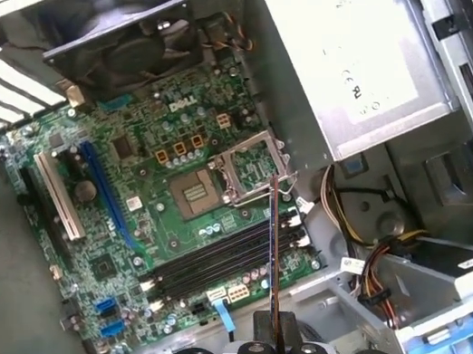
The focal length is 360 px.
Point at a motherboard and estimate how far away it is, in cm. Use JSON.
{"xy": [141, 189], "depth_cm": 34.6}
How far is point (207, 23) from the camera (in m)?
0.285
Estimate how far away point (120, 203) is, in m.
0.346
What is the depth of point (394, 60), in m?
0.207
